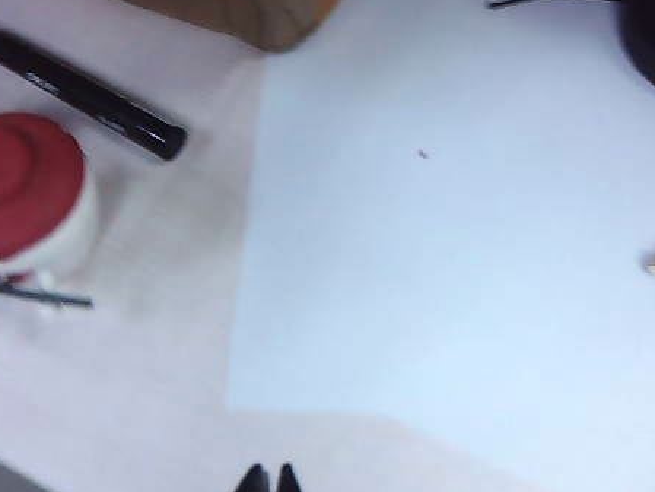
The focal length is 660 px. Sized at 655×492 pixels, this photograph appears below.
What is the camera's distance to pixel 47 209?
0.833 feet

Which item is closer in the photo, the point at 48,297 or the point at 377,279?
the point at 48,297

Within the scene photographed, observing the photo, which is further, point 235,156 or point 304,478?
point 235,156

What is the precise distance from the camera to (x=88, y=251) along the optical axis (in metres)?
0.296

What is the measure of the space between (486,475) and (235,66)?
0.238m

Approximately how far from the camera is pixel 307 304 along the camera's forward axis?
0.997 ft

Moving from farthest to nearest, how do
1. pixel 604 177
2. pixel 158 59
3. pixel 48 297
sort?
pixel 158 59 → pixel 604 177 → pixel 48 297

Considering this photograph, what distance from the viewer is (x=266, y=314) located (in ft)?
0.991

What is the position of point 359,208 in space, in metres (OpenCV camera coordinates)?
(0.016, -0.019, 0.323)

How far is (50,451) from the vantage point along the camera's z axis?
0.279 m

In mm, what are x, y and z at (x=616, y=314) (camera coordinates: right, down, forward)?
(130, 31, 300)

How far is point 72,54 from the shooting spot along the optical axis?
1.189 ft

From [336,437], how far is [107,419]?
0.316ft

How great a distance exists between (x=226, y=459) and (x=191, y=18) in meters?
0.233

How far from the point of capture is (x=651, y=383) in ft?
0.944

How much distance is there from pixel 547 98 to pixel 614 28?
0.065m

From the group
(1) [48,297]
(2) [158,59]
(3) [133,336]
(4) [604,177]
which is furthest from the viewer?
(2) [158,59]

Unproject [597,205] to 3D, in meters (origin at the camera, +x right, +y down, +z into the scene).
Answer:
(0.132, -0.020, 0.323)

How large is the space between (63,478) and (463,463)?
0.531ft

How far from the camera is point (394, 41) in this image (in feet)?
1.195

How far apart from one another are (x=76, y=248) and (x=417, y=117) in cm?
17.9

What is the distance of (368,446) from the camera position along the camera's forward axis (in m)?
0.278

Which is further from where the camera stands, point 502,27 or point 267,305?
point 502,27
